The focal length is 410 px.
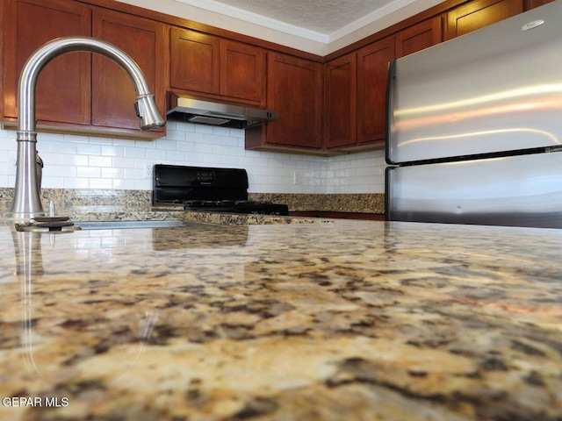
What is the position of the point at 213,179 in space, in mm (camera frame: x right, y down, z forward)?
(-546, -254, 3369)

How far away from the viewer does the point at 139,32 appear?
9.15ft

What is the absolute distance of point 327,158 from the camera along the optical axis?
411 centimetres

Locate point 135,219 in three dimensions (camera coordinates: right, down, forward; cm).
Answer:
(-59, 4, 168)

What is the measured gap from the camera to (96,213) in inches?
61.6

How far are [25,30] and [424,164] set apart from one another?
2487 millimetres

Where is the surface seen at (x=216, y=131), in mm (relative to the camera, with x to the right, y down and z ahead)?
(-538, -663, 3455)

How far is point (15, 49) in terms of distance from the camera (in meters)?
2.42

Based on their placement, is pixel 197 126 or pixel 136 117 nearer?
pixel 136 117

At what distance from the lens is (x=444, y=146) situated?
2326 mm

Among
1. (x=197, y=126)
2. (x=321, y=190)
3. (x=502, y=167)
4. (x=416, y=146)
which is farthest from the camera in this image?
(x=321, y=190)

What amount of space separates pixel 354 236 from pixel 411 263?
11.2 inches

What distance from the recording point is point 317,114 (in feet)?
11.8

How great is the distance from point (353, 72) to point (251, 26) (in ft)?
3.08

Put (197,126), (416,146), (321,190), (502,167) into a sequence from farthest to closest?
1. (321,190)
2. (197,126)
3. (416,146)
4. (502,167)

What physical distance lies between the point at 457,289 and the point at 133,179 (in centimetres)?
307

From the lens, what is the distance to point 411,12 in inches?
122

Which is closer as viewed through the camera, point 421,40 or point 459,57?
point 459,57

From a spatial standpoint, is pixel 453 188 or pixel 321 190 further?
pixel 321 190

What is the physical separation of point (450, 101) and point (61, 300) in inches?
95.3

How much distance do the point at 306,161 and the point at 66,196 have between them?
6.86 ft

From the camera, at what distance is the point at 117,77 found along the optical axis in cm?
271

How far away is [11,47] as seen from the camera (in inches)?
94.9
